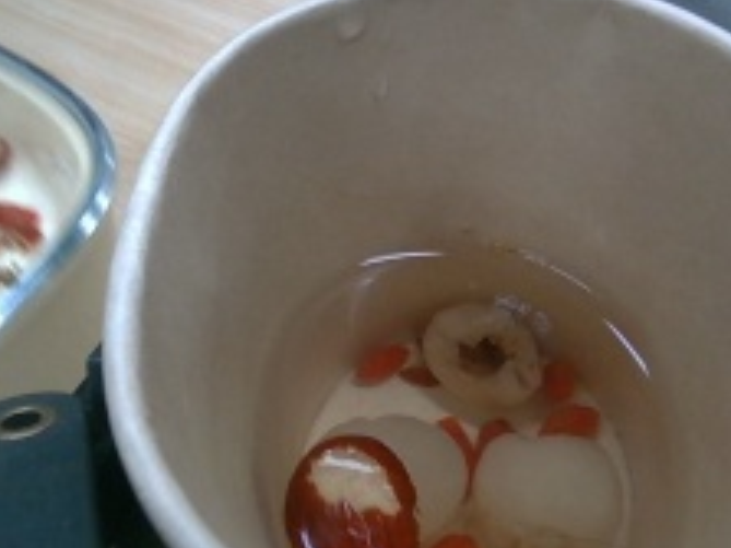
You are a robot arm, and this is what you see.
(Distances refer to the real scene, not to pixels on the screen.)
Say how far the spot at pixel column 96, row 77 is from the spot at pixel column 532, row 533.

Approximately 34.2 cm

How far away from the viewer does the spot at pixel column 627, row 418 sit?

Approximately 12.6 cm

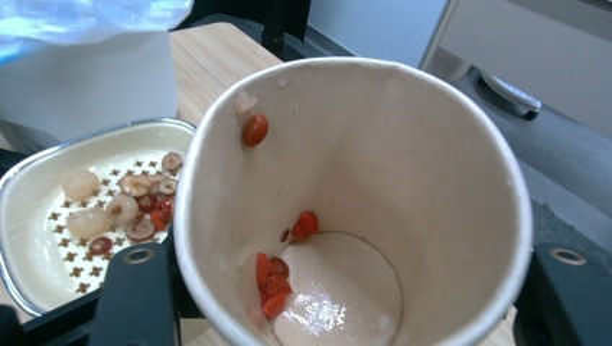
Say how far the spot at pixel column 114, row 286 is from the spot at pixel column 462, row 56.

Approximately 154.2 cm

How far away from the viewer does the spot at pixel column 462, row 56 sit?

Approximately 132.9 cm

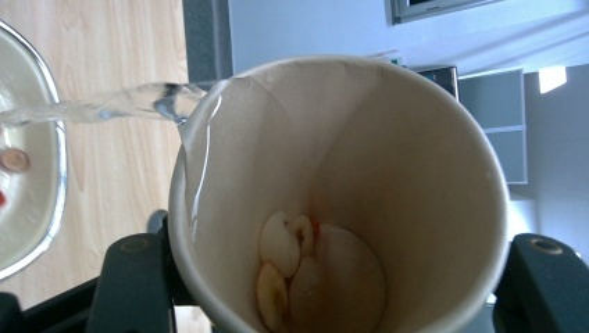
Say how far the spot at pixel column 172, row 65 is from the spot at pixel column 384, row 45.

Approximately 111.4 cm

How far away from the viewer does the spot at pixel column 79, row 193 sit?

Approximately 31.4 cm

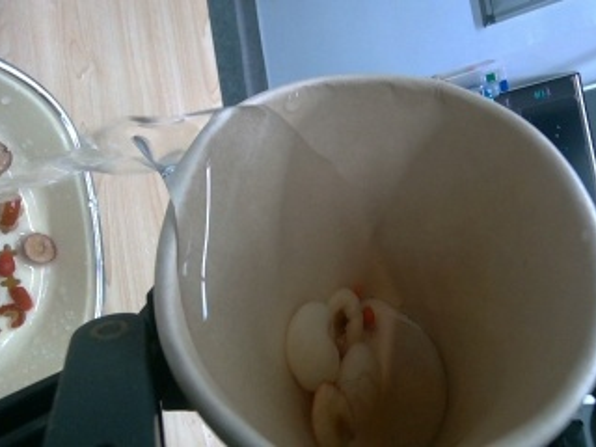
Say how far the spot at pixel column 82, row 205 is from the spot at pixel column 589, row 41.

Approximately 152.6 cm

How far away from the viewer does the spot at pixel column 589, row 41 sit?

Approximately 119.4 cm

